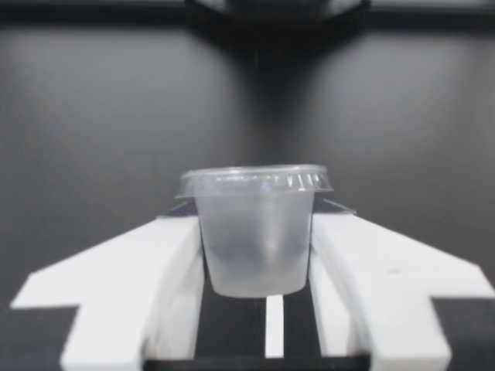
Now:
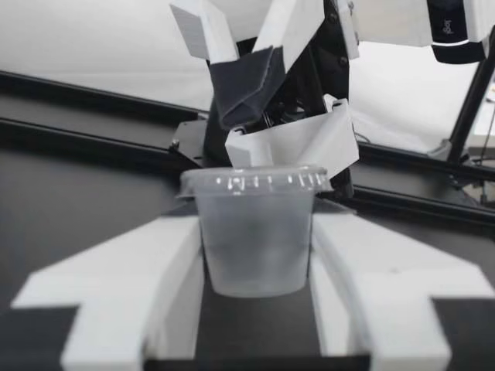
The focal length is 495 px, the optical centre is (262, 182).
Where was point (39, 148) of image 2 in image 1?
[49, 29]
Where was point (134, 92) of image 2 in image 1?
out of view
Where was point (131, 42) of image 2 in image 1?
out of view
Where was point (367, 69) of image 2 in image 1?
out of view
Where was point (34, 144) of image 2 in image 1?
[43, 25]
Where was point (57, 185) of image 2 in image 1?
[74, 62]
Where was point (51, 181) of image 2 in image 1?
[67, 60]
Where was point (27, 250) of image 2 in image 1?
[54, 131]
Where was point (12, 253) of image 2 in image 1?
[40, 136]
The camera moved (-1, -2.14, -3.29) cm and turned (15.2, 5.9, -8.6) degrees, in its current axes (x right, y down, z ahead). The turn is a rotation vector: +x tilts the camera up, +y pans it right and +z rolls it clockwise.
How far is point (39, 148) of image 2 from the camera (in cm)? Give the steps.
Match in image 1: (49, 29)
Lens distortion: small
Without the rotation = (49, 29) rotated by (-15.2, -5.9, 8.6) degrees = (15, 127)
Parallax in x = 15 - 39 = -24 px
Pixels from centre = 15 - 262 = -247 px
Depth = (focal length × move right - pixels from centre × move ahead) / parallax = (495 × (-1) - (-247) × (-3.29)) / (-24) = (-495 - 812.63) / (-24) = -1307.63 / (-24) = 54.5 cm
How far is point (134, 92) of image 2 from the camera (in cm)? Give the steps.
Match in image 1: out of view, so can't triangulate
Depth ≈ 84.0 cm
